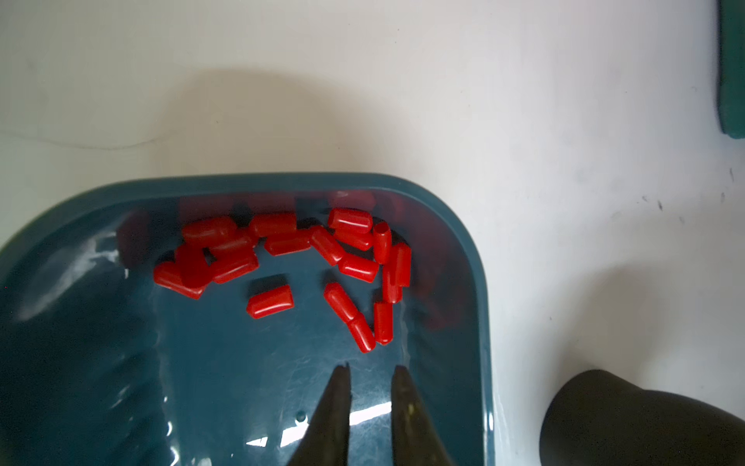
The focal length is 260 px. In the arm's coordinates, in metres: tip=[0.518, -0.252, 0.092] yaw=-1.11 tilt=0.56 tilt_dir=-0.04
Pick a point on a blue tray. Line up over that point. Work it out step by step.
Blue tray: at (143, 376)
Going straight down, the gripper lands at: (342, 325)
Offset right in the picture ≈ -0.099 m
Offset up in the picture ≈ -0.015 m
Picture right, in the arm's axes = (cos(yaw), sin(yaw)) = (cos(-1.11), sin(-1.11)) = (0.445, -0.896)
Picture up, in the arm's axes = (-sin(yaw), cos(yaw)) = (0.896, 0.445)
Move = offset right × picture right + offset up × picture up = -0.099 × (0.445, -0.896) + (-0.015) × (0.896, 0.445) = (-0.057, 0.082) m
New position = tip + move = (0.518, -0.252) + (-0.057, 0.082) = (0.461, -0.170) m
Distance to move = √((-0.057)² + 0.082²) = 0.100 m
Lined up already (within 0.02 m)? 0.100 ≥ 0.02, so no
